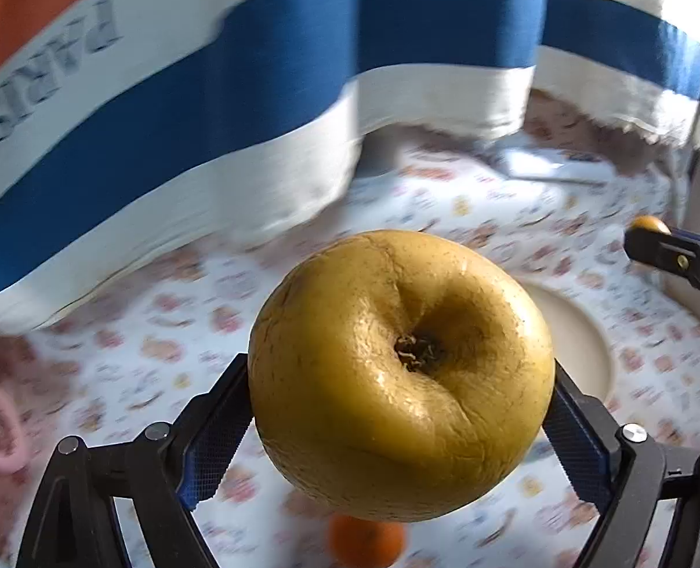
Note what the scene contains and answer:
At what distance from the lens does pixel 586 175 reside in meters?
0.290

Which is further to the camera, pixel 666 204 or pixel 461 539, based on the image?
pixel 666 204

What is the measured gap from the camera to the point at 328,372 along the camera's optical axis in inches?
2.88

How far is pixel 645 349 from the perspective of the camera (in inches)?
12.15

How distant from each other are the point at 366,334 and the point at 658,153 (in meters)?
0.548

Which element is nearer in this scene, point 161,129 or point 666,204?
point 161,129

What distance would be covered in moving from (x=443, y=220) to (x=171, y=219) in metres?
0.215

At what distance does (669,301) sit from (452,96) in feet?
1.583

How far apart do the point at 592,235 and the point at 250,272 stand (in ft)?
1.294

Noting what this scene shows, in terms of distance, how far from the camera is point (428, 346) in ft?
0.274

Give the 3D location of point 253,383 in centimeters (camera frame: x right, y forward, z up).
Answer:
(-2.5, 8.8, -2.6)

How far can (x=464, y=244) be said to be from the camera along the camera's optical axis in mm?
323

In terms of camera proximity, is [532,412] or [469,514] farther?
[469,514]

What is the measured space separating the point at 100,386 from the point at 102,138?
251 millimetres

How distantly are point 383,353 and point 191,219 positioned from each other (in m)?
0.181

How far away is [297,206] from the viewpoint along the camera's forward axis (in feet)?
0.564

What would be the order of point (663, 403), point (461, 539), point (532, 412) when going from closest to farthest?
1. point (532, 412)
2. point (461, 539)
3. point (663, 403)

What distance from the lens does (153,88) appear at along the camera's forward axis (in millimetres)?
157

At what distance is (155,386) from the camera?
297 mm

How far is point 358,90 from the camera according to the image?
19.2 cm

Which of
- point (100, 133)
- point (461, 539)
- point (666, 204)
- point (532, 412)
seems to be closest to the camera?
point (532, 412)

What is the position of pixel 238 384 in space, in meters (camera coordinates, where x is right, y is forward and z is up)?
(-0.033, 0.099, -0.030)

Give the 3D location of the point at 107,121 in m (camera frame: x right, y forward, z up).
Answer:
(-0.149, 0.160, 0.092)
